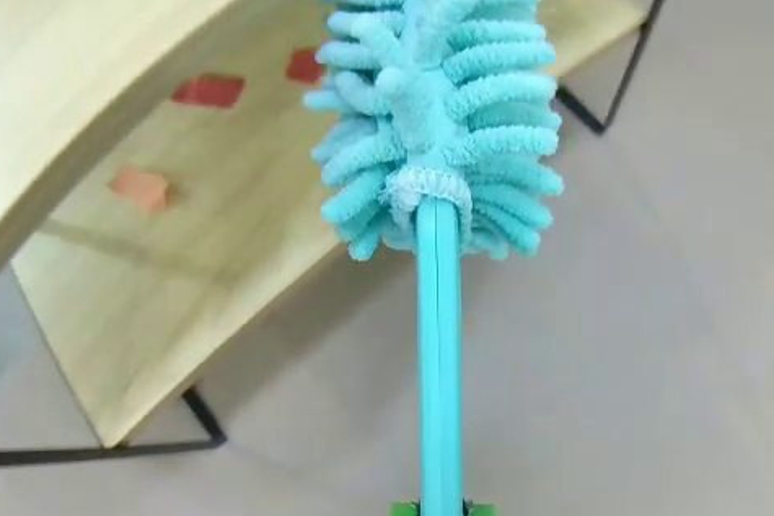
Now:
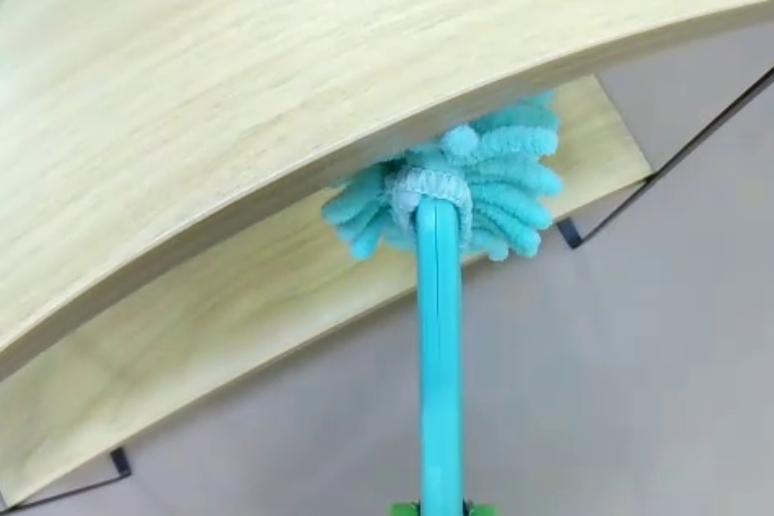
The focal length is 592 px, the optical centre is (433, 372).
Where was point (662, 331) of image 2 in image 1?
[695, 193]
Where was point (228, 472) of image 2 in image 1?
[321, 414]
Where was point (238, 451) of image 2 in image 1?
[327, 390]
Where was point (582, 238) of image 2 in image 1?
[603, 123]
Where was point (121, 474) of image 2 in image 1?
[213, 444]
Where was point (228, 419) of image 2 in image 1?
[311, 361]
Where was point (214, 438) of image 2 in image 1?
[300, 384]
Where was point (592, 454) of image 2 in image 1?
[664, 317]
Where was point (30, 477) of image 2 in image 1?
[128, 411]
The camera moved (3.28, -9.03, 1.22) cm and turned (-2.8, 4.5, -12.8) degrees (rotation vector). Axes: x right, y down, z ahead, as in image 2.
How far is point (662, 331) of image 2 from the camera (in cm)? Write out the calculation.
Match in image 1: (695, 193)
Lens distortion: too large to triangulate
Depth by eye ~ 44.2 cm
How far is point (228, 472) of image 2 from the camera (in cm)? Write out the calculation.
Match in image 1: (321, 414)
Lens distortion: too large to triangulate
Depth by eye ~ 43.0 cm
